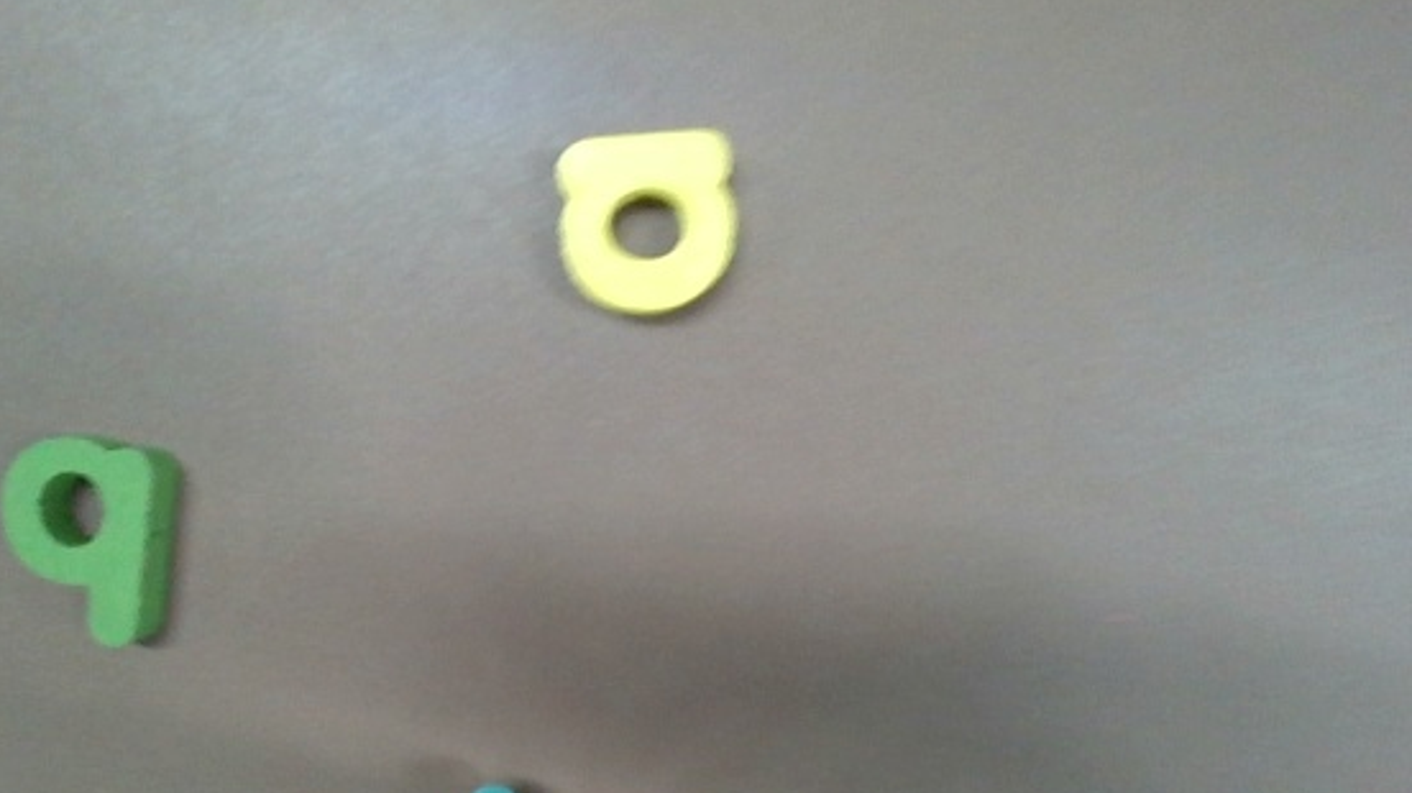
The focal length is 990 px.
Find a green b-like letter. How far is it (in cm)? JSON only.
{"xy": [124, 561], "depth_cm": 15.7}
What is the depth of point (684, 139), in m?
0.143
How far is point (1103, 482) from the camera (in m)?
0.156
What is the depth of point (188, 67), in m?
0.152
